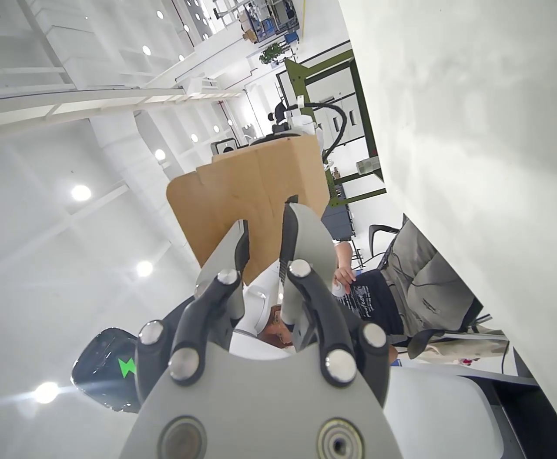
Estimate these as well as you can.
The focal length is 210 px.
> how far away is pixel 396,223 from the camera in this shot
259 centimeters or so.
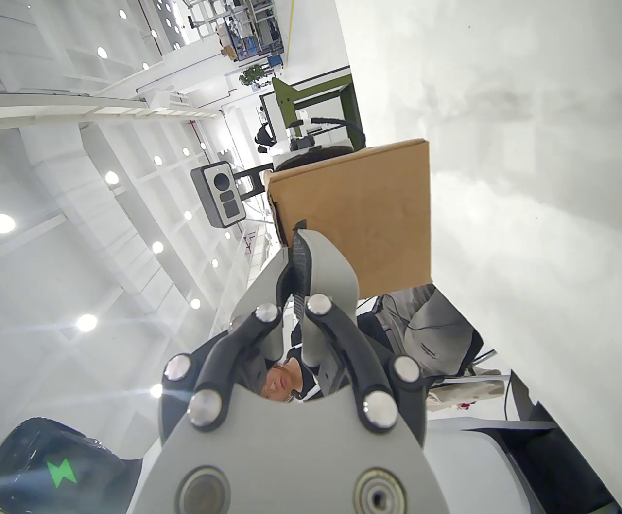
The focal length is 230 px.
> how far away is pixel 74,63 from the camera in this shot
346 centimeters or so.
